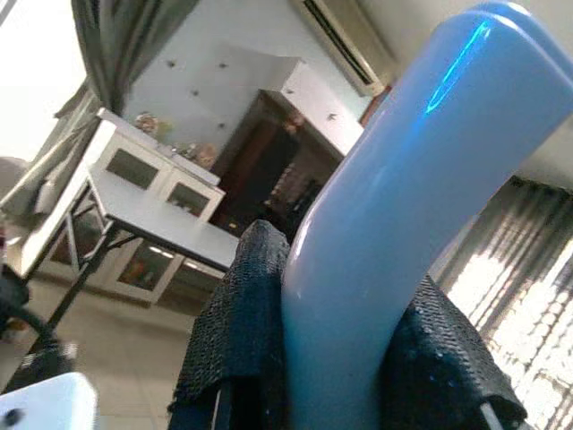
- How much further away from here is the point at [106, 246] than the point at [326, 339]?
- 829mm
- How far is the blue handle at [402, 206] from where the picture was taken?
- 59mm
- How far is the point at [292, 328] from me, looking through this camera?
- 60mm
